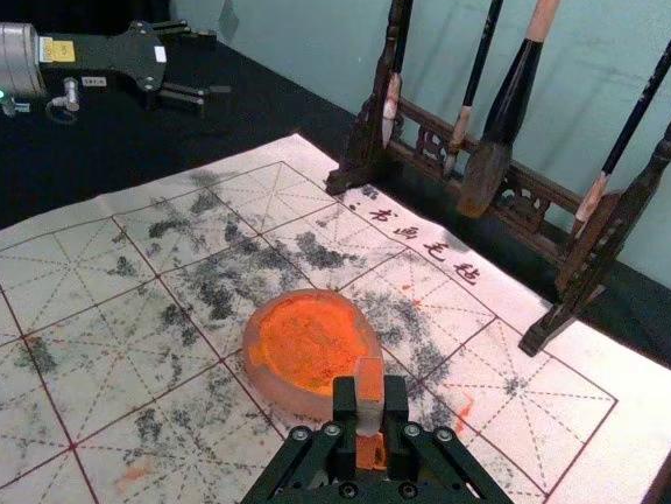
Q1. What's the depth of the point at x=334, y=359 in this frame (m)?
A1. Roughly 0.313 m.

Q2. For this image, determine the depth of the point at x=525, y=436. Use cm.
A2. It's roughly 29.5 cm from the lens.

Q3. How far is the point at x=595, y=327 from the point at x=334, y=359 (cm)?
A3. Close to 22.1 cm.

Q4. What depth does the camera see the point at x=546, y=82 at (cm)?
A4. Maybe 43.5 cm.

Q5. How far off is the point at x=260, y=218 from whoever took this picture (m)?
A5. Estimated at 0.448 m.

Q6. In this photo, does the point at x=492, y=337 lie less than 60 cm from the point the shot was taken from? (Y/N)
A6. Y

